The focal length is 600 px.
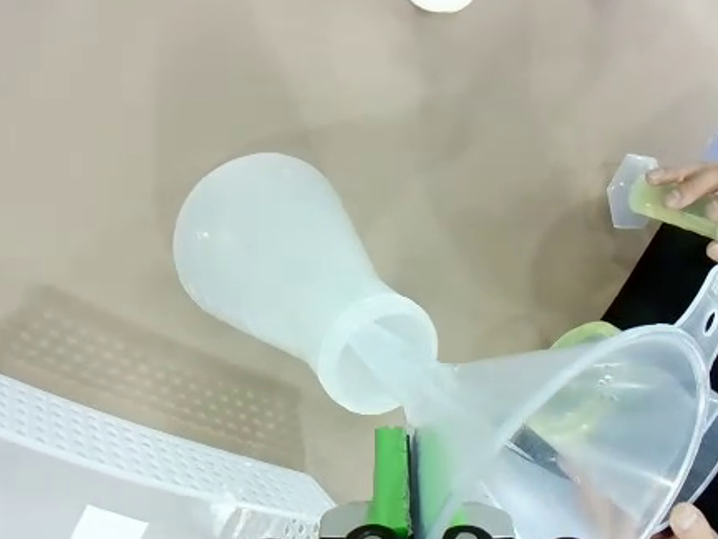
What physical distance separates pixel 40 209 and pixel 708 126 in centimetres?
58.3

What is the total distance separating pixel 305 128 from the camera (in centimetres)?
35.1

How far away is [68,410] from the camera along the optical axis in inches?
12.78

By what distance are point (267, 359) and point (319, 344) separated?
0.182 m

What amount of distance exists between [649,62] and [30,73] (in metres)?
0.466

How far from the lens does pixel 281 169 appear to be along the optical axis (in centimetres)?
33.7

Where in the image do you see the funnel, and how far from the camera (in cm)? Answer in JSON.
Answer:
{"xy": [604, 428], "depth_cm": 15.0}

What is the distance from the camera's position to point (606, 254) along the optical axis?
1.670ft

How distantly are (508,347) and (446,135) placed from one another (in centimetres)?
19.3

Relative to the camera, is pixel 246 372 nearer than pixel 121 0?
No

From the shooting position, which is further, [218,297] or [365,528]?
[218,297]

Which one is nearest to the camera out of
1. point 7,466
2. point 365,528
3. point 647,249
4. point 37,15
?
point 365,528

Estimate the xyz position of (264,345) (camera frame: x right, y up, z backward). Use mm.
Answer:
(-62, -49, -387)

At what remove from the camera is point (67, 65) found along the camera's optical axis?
279mm

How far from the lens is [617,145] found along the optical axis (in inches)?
18.53

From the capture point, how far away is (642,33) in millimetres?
444

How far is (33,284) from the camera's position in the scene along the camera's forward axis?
0.306 meters

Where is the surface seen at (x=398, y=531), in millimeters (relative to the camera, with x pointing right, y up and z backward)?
(7, -49, -105)
